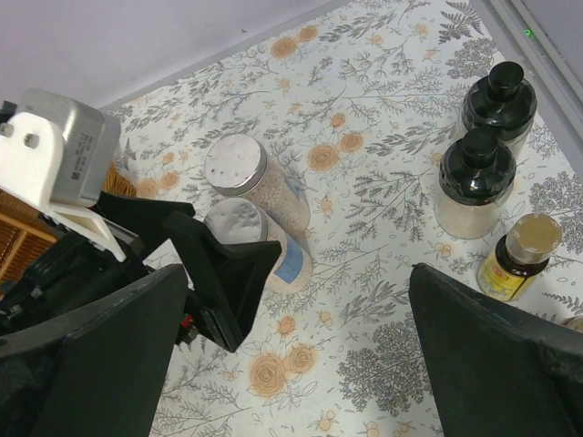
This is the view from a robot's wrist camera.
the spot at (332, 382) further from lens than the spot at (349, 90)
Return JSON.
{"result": false}

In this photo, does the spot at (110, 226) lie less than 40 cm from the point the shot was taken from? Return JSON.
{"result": true}

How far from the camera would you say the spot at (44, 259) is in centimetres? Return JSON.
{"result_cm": 19.8}

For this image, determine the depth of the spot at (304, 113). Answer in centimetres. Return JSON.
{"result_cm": 53.1}

